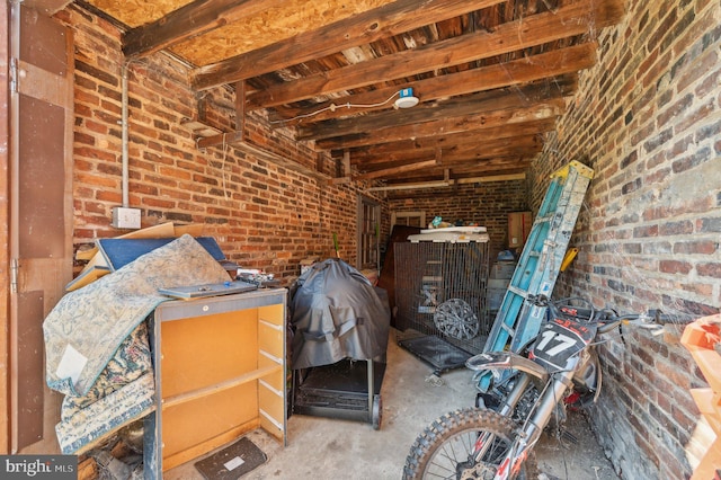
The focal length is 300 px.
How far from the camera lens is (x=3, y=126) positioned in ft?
4.96

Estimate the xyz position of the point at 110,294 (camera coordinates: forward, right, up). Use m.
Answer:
(1.51, -1.26, -0.28)

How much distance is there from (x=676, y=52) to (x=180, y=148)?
10.1 ft

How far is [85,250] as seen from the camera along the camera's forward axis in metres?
1.83

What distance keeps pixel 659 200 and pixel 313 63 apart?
2.56m

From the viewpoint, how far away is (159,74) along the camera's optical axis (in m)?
2.28

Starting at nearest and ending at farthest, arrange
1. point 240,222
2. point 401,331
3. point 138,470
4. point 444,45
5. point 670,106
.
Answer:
point 670,106 → point 138,470 → point 444,45 → point 240,222 → point 401,331

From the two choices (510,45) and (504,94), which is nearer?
(510,45)

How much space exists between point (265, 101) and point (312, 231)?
6.14 ft

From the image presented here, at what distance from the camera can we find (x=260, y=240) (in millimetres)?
3219

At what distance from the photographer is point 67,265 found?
1740mm

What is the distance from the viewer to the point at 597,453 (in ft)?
6.68

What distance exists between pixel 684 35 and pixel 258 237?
128 inches

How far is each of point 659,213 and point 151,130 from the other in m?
3.21

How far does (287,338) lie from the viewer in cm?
243

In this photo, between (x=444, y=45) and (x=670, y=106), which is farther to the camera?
(x=444, y=45)

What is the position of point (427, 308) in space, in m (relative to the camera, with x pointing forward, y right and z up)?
(4.32, 0.97, -0.99)

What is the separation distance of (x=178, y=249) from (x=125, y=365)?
0.68m

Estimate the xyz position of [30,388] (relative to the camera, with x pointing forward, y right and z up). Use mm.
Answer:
(1598, -1766, -794)

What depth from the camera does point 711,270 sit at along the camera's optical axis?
1160 mm

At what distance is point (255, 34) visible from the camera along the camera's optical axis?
2.17m

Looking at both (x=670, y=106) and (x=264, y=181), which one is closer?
(x=670, y=106)

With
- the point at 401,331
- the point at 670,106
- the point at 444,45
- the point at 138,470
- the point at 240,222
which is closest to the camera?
the point at 670,106
